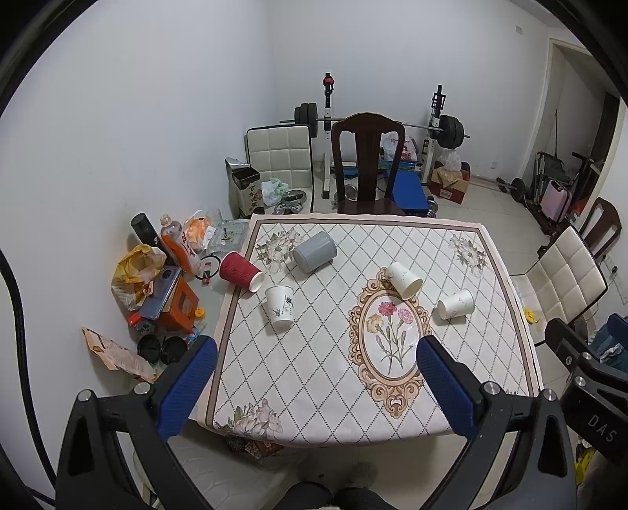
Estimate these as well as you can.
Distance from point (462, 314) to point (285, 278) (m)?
0.500 m.
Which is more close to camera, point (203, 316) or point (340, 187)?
Point (203, 316).
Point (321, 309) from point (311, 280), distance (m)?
0.097 m.
